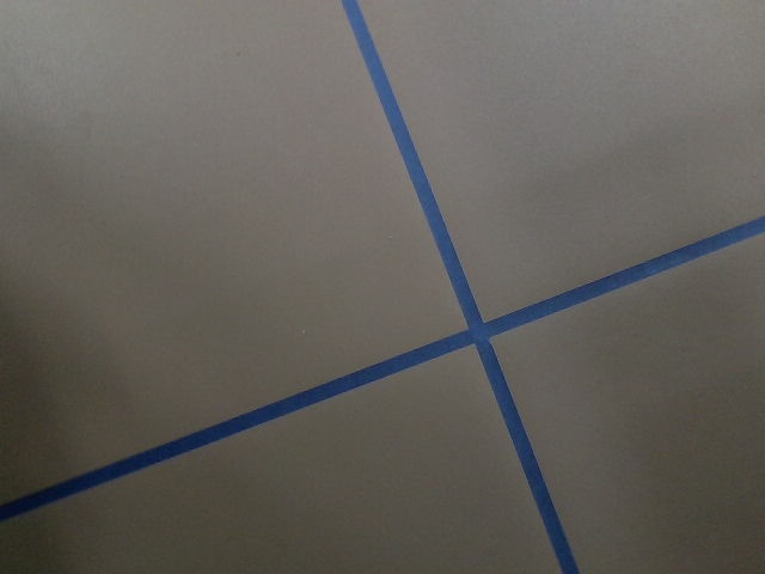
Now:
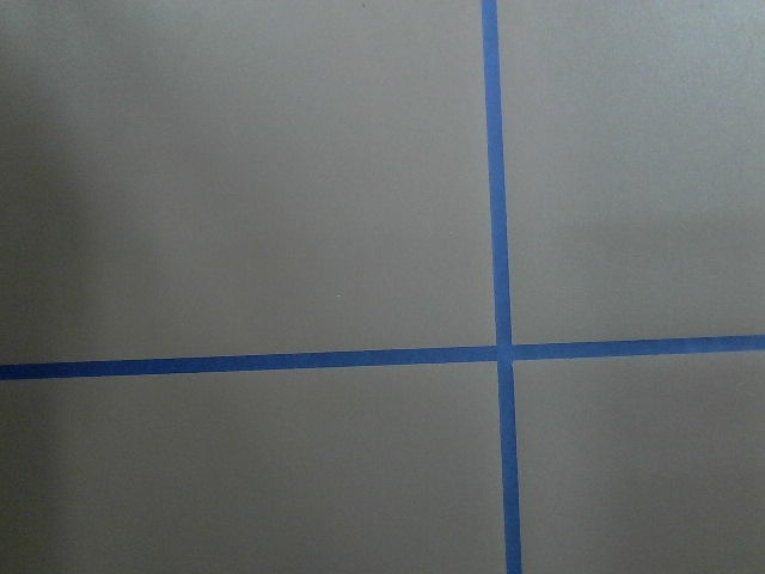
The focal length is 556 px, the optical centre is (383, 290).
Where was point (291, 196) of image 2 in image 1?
[227, 252]
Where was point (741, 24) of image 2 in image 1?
out of view
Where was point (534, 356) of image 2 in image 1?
[508, 327]
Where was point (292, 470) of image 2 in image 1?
[313, 515]
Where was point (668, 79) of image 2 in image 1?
[544, 29]
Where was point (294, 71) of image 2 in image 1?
[193, 133]
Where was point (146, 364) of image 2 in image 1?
[139, 458]
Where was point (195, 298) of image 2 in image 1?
[166, 379]
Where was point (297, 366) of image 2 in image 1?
[285, 412]
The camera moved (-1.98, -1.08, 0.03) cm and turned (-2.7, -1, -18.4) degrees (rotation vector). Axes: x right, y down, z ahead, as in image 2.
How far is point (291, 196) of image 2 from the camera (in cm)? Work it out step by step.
Match in image 1: (227, 252)
Lens distortion: small
With the camera's turn undone = (227, 252) rotated by (2.7, 1, 18.4) degrees = (260, 180)
Disparity in x = 260 - 291 = -31 px
Pixels from centre = 260 - 383 = -123 px
Depth = (focal length × move right - pixels from centre × move ahead) / disparity = (556 × (-1.98) - (-123) × 0.03) / (-31) = (-1100.88 - (-3.69)) / (-31) = -1097.19 / (-31) = 35.4 cm
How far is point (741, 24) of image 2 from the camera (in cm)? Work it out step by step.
Match in image 1: out of view, so can't triangulate
Estimated depth ≈ 36.1 cm
